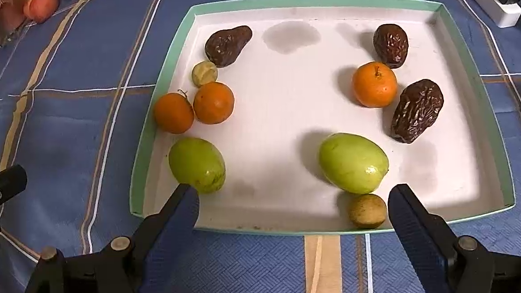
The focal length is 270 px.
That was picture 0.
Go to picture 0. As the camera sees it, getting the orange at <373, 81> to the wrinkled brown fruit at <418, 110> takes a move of 3.4 cm right, 2.3 cm down and 1.3 cm back.
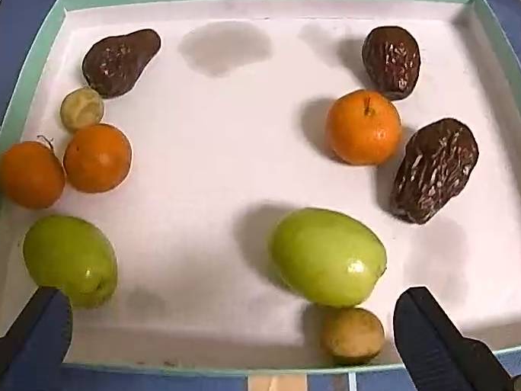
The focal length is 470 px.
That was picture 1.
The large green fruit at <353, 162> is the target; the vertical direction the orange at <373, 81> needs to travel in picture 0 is down.
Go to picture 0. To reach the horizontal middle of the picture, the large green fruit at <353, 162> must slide left.
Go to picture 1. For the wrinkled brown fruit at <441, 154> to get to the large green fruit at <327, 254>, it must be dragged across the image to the left.
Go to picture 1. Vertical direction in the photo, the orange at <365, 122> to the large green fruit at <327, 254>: down.
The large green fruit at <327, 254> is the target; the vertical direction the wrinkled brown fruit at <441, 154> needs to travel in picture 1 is down.
